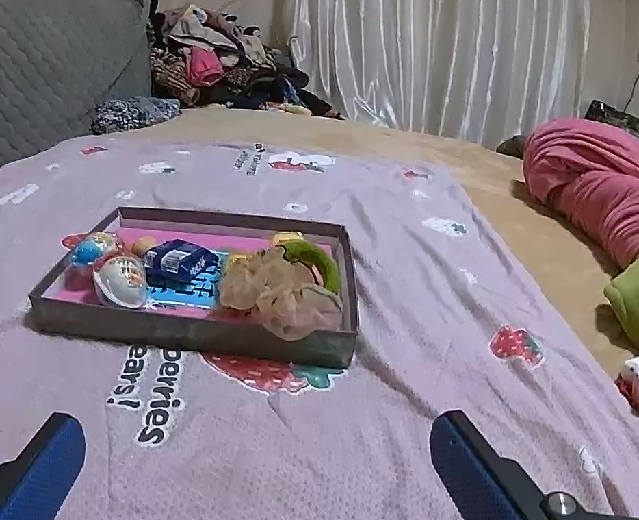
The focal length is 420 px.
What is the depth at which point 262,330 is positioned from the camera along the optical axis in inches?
13.10

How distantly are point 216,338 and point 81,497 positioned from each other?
175mm

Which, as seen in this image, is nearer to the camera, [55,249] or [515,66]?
[55,249]

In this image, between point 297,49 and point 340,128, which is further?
point 297,49

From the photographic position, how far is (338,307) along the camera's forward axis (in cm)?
34.6

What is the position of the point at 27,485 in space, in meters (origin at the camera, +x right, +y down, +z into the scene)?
(-0.061, 0.048, 0.064)

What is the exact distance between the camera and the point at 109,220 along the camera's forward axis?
49.6cm

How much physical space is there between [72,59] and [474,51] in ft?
7.877

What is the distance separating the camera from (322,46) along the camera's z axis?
7.838ft

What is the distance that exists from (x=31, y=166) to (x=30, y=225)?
0.314 meters

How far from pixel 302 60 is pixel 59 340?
2.492 m

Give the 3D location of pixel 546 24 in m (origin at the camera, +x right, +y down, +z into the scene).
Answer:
(1.675, -1.683, 2.333)

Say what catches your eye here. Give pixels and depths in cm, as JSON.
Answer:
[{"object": "pink quilt", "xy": [607, 199], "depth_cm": 68.0}, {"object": "tan scrunchie", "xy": [285, 294], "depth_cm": 31.6}]

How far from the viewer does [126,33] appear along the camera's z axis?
1.395 m

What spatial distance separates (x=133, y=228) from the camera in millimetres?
522

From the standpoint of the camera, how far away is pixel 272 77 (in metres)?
1.918

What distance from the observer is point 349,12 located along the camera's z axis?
2308 mm

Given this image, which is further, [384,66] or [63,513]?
[384,66]
